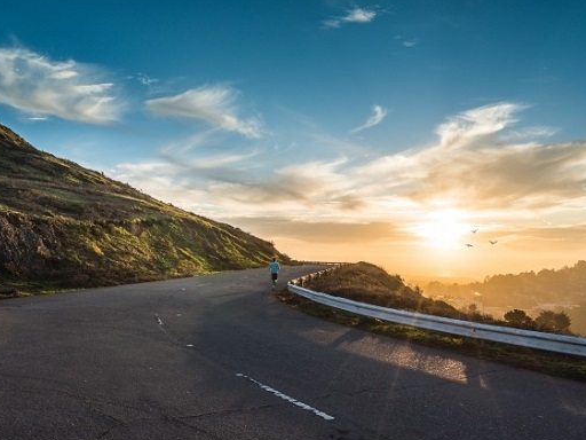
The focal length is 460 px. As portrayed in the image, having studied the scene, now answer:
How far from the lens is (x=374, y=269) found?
176 ft

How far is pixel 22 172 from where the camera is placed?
57.9 metres

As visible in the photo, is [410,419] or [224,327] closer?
[410,419]

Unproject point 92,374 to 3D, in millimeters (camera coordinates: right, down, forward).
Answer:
(-3820, 2932, 8710)

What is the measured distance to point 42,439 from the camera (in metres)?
5.64

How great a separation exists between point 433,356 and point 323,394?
4344 millimetres

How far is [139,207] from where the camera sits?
55.8 m

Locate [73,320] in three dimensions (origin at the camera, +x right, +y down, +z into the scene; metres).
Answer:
(-7.40, 3.39, 15.48)

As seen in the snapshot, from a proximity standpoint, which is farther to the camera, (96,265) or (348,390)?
(96,265)

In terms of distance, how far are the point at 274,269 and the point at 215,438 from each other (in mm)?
22870

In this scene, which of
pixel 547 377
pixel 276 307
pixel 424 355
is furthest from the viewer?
pixel 276 307

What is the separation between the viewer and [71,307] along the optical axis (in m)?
18.9

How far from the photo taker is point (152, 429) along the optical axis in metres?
5.98

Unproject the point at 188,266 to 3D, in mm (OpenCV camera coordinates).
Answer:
(-10367, 4612, 45380)

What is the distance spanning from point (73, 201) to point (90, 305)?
30316 millimetres

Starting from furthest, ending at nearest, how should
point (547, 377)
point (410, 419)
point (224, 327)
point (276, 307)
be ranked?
point (276, 307) → point (224, 327) → point (547, 377) → point (410, 419)

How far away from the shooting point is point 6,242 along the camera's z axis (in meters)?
29.7

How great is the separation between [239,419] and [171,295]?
61.5 feet

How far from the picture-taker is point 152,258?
4189 centimetres

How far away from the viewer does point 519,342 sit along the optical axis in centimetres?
1116

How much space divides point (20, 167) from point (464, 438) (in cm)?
6721

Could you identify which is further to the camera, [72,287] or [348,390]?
[72,287]

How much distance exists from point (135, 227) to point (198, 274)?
28.8 feet
